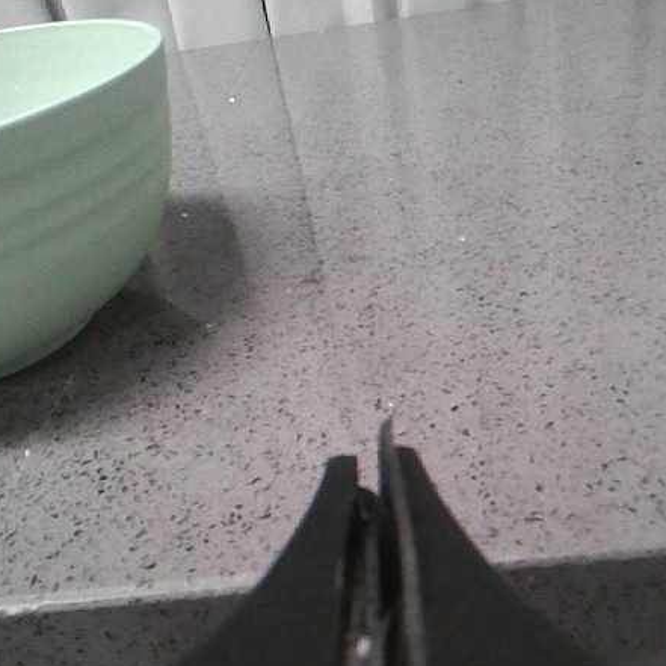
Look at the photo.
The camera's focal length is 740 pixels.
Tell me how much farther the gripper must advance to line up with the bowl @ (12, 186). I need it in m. 0.107
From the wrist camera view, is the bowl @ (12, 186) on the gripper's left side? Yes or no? yes
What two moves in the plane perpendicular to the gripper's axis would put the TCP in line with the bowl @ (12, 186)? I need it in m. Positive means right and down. -0.100, -0.029
